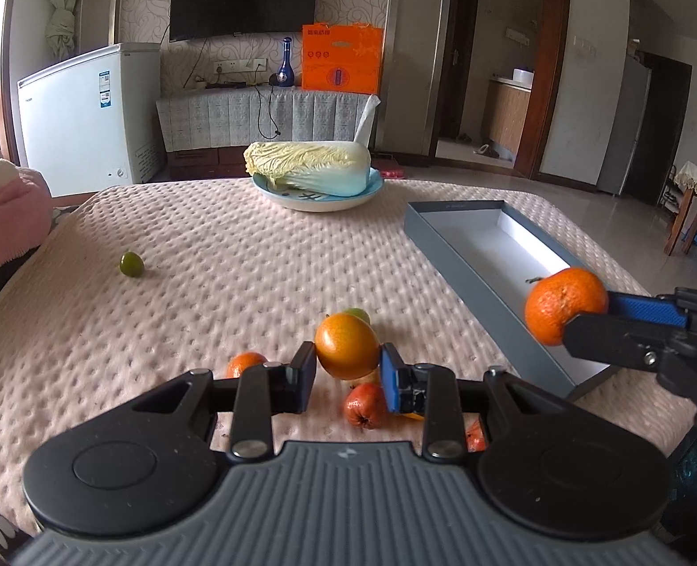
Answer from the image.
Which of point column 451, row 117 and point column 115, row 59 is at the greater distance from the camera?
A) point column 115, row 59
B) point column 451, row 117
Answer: B)
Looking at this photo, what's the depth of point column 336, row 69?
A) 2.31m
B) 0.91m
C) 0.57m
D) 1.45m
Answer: D)
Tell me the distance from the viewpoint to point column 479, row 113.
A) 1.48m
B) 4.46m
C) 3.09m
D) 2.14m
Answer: C)
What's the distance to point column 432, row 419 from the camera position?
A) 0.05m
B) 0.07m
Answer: B)
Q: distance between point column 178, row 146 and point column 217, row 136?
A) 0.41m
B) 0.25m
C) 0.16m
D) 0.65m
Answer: B)
